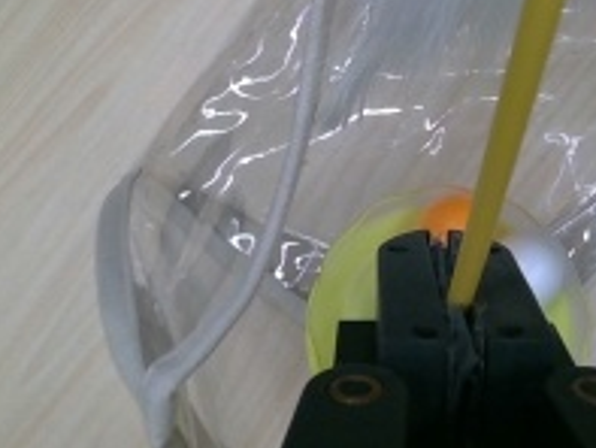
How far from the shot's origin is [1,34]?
35.2 centimetres

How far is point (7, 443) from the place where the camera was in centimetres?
34.5

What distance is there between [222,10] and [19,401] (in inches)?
8.64

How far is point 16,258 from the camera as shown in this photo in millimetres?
347

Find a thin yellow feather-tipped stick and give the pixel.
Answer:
[527, 74]

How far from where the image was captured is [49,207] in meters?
0.344

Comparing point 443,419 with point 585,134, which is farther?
point 585,134

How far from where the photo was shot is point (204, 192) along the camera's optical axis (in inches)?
12.81

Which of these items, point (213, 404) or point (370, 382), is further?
point (213, 404)

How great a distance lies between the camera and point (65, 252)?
1.120 ft

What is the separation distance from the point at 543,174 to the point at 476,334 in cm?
22.6

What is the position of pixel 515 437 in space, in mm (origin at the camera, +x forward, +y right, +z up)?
(81, 28, -28)

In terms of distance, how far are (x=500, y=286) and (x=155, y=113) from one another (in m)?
0.258

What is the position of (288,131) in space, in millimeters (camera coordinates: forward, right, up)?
(318, -3, 44)

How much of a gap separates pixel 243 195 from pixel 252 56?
6.7 cm

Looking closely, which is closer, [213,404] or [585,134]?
[585,134]

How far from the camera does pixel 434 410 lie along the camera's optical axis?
0.278ft

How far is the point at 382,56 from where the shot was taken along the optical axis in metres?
0.311
